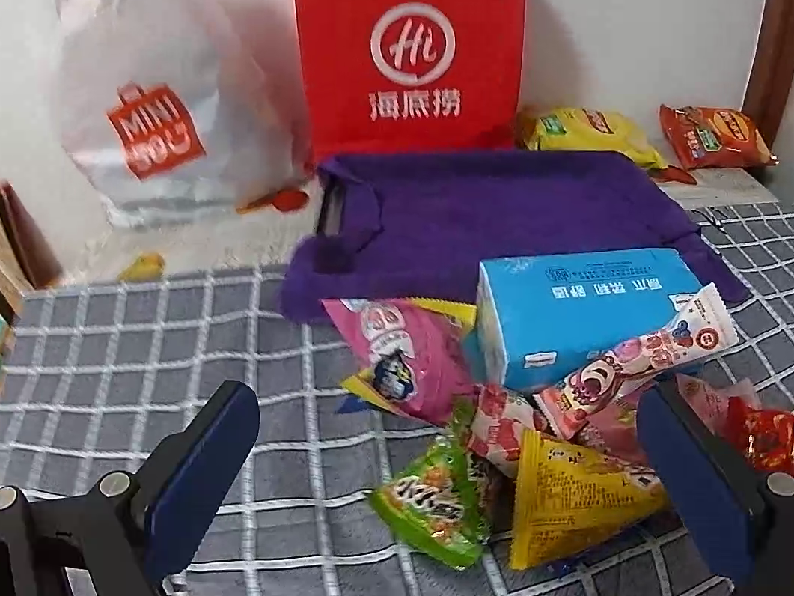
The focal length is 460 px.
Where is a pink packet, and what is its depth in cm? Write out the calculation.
Position in the image: (411, 351)
Edges: (371, 375), (435, 312)
Size in the image = sqrt((435 - 371)^2 + (375 - 312)^2) = 90 px
True size ≈ 5.1 cm
Distance from the camera = focal length * true size / size in the image = 460 * 5.1 / 90 = 26.1 cm
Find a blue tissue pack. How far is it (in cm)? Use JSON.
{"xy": [549, 314], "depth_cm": 26.9}
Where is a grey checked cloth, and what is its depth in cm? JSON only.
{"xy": [299, 594], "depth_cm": 17.6}
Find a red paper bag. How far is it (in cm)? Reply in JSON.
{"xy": [408, 23], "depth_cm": 41.3}
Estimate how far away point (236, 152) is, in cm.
42.3
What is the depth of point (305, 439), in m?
0.26
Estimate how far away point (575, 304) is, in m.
0.28
